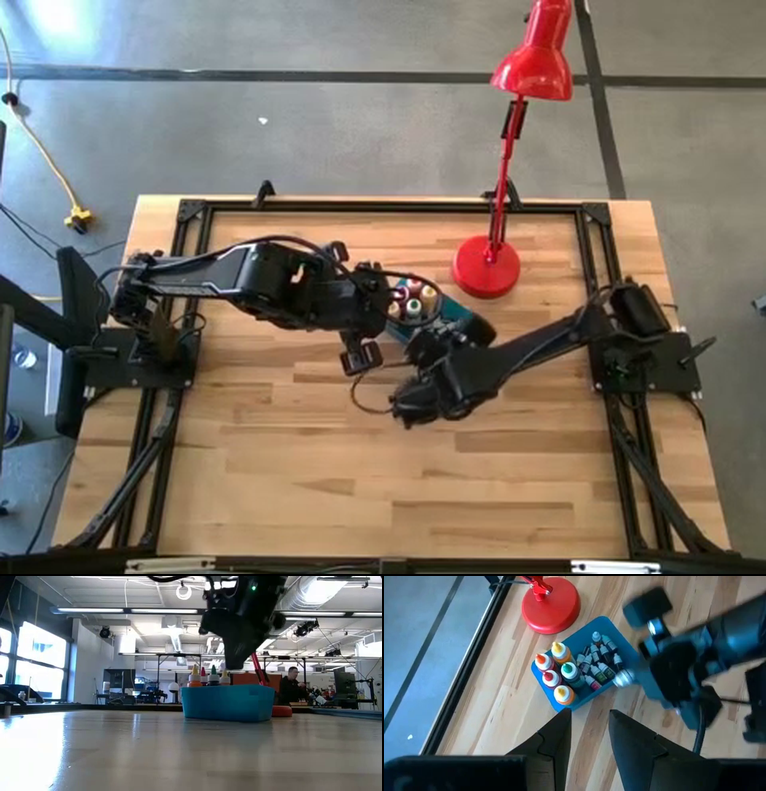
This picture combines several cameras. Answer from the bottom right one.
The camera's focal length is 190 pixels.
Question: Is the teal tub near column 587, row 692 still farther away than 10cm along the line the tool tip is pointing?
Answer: yes

